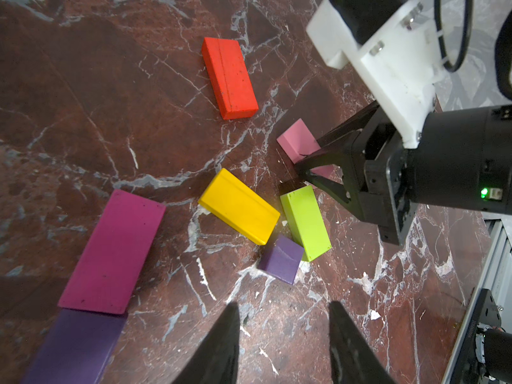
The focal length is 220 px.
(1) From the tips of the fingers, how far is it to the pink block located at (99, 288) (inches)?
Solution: 4.0 in.
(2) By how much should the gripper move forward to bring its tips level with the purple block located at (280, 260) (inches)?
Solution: 2.7 in.
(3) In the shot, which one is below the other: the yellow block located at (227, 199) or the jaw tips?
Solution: The jaw tips.
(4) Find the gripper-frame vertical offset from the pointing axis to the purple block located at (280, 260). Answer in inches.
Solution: Down by 1.5 in.
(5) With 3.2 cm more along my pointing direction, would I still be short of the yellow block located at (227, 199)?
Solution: Yes.
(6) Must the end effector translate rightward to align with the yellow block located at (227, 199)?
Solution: No.
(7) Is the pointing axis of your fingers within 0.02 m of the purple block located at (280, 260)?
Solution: No.
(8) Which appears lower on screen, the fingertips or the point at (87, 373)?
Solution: The point at (87, 373).
